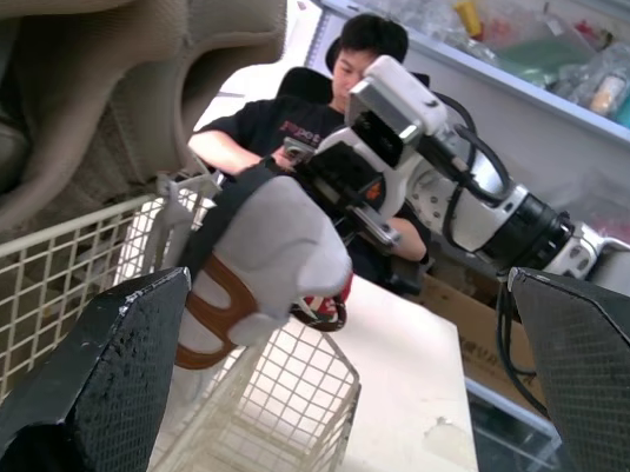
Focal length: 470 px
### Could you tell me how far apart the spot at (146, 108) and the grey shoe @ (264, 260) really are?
Roughly 0.080 m

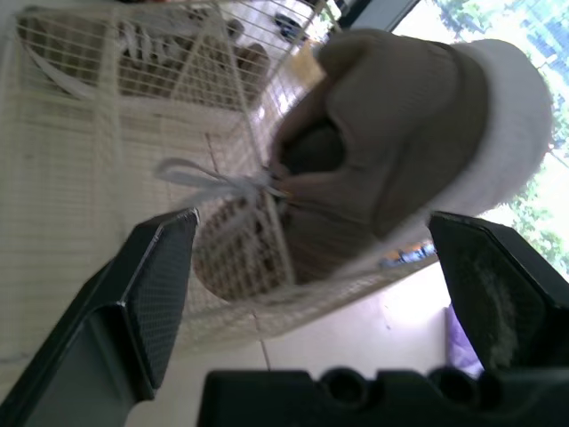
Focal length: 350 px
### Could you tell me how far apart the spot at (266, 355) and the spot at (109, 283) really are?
Roughly 0.312 m

